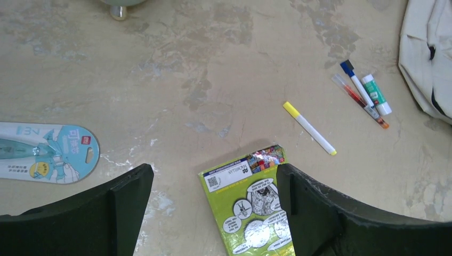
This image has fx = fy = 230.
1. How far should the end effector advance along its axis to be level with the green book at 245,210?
around 5.3 centimetres
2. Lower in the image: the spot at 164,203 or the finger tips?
the spot at 164,203
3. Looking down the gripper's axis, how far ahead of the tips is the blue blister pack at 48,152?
around 10.4 centimetres
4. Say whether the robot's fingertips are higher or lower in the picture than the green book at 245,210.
higher
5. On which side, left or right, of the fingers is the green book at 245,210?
right
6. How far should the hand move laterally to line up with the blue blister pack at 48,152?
left: 23.8 centimetres
